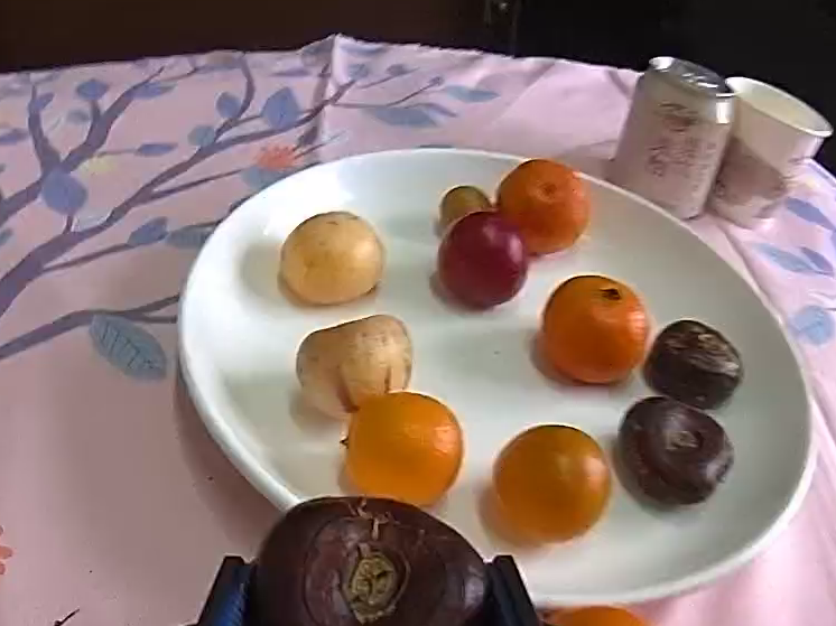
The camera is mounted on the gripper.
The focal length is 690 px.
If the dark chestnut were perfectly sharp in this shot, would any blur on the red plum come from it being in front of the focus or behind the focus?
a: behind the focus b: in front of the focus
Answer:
a
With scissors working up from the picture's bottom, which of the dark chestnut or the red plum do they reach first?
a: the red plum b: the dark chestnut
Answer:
b
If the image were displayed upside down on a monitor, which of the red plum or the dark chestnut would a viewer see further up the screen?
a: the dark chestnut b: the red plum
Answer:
a
